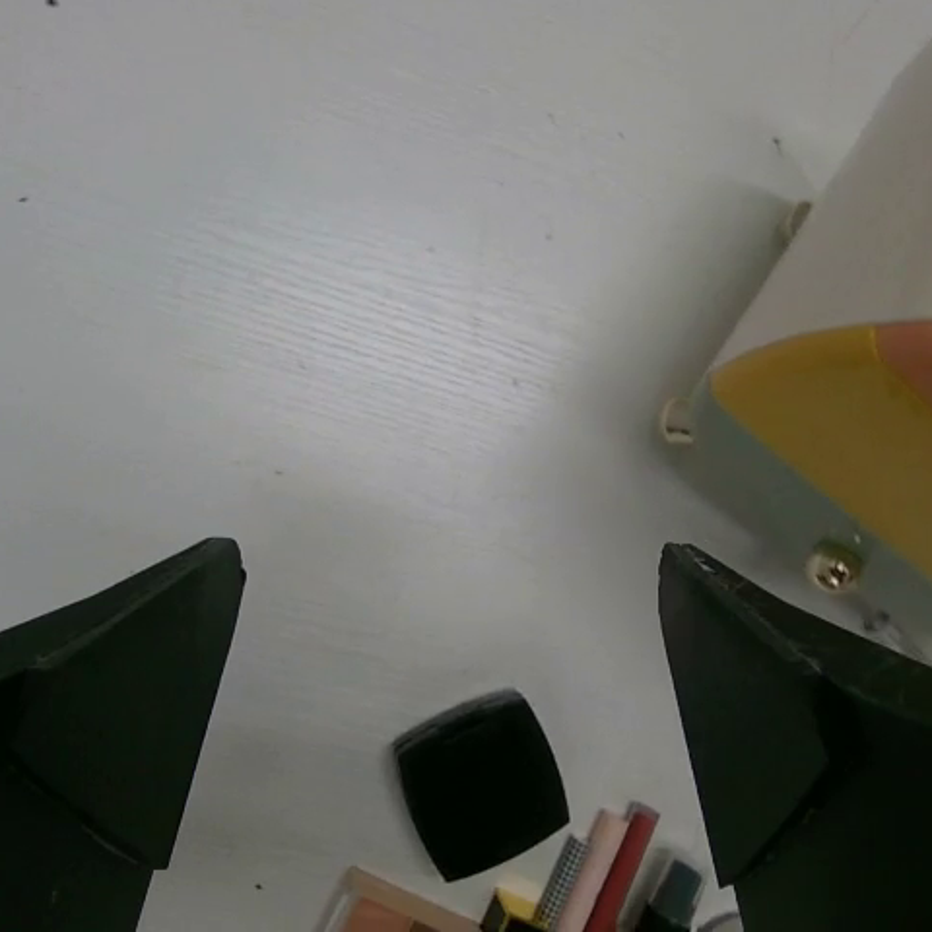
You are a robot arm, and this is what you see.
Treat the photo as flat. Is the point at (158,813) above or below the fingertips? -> below
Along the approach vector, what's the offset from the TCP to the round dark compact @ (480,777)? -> ~2.6 centimeters
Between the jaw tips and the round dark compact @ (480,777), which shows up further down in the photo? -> the round dark compact @ (480,777)
